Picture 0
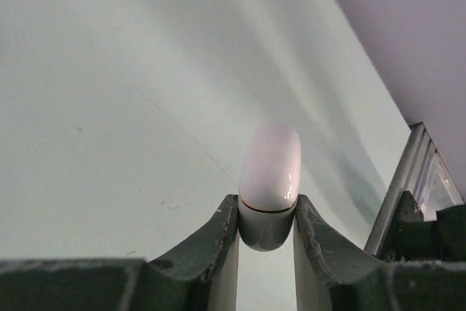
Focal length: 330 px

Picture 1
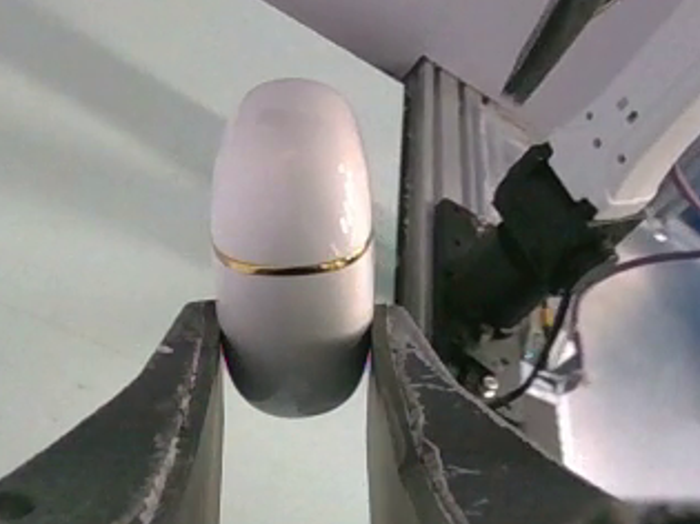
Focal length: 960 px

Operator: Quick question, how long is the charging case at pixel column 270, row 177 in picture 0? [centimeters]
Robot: 5.2
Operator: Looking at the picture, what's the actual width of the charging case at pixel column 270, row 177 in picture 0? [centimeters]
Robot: 2.3
